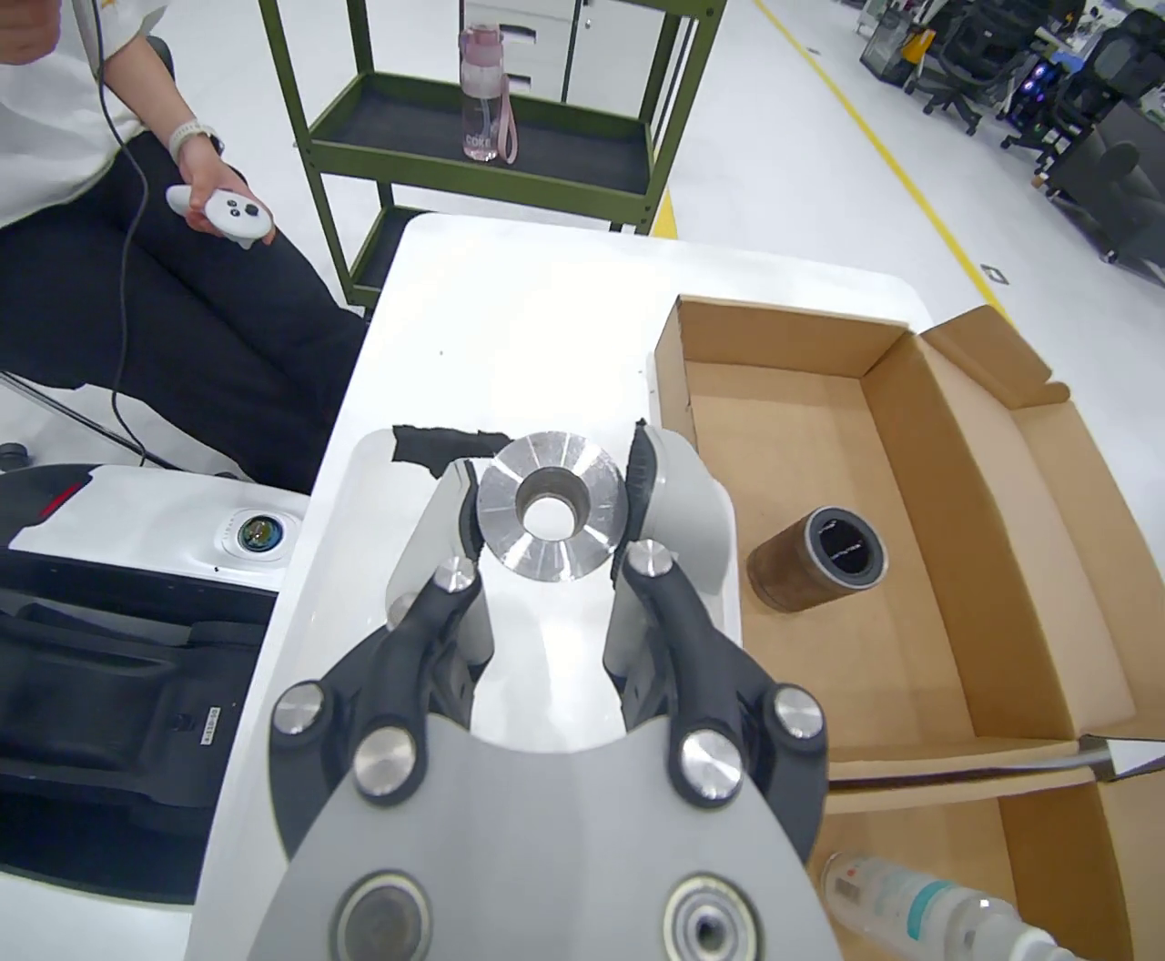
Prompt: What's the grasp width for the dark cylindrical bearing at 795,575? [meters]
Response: The real width of the dark cylindrical bearing at 795,575 is roughly 0.05 meters.

